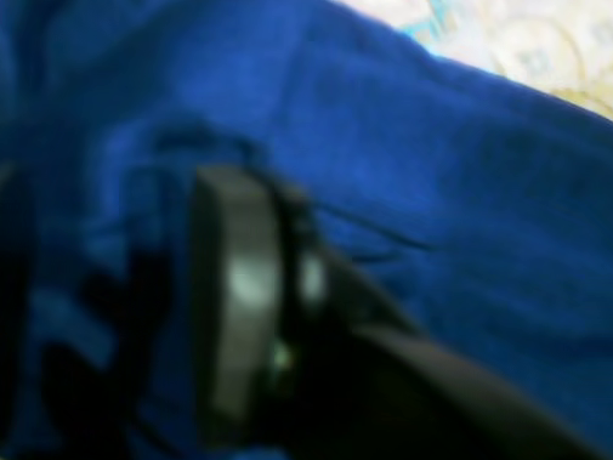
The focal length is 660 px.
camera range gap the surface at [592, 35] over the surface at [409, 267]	40 millimeters
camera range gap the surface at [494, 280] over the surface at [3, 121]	40 millimeters
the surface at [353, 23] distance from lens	234 millimeters
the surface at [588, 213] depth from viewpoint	247 millimeters
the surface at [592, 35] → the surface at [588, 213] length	66 millimeters
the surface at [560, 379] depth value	234 millimeters
